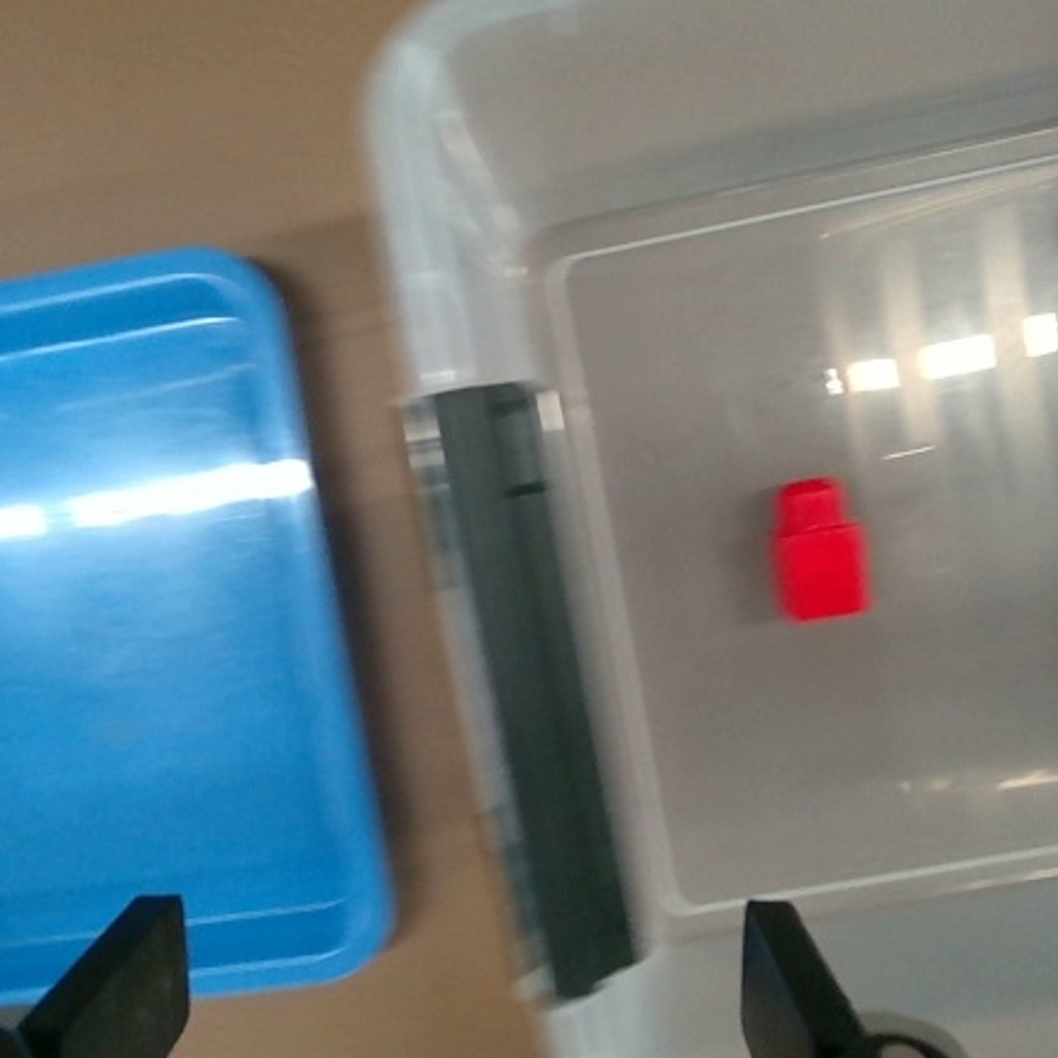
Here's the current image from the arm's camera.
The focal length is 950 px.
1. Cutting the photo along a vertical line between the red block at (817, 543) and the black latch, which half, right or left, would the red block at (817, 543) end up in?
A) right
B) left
A
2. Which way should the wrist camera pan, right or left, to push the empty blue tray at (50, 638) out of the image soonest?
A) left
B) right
B
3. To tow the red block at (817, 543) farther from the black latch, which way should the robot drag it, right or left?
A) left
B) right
B
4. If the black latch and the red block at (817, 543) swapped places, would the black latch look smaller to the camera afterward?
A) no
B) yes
B
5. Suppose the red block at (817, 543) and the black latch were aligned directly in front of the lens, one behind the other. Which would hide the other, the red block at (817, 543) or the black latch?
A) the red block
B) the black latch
B
